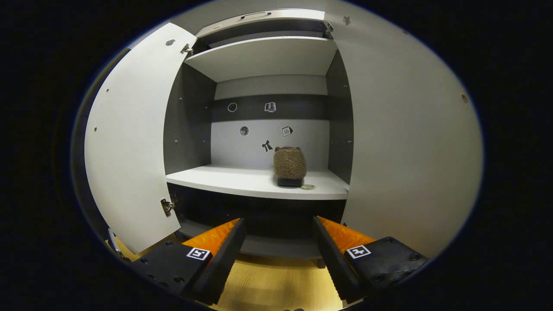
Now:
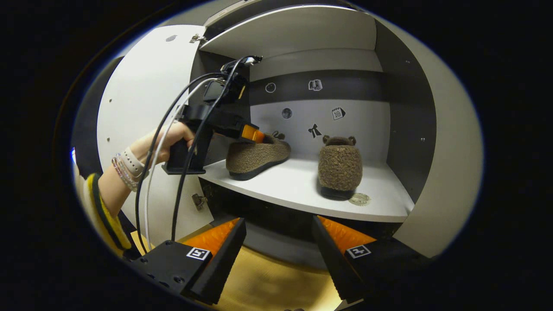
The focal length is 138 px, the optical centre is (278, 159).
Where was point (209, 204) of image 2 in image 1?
[175, 210]
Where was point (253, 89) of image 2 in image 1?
[216, 107]
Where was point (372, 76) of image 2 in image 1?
[318, 99]
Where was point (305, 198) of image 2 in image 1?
[266, 188]
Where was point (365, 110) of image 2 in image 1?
[309, 128]
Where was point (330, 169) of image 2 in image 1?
[283, 164]
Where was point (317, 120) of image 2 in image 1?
[269, 137]
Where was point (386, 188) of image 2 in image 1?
[329, 181]
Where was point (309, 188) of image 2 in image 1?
[267, 183]
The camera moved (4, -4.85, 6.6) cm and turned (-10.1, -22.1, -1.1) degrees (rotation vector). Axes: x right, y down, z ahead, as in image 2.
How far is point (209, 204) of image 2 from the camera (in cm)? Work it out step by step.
In image 1: (175, 210)
Lens distortion: too large to triangulate
Depth ≈ 37.6 cm
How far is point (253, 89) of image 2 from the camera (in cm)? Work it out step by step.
In image 1: (216, 107)
Lens distortion: too large to triangulate
Depth ≈ 46.6 cm
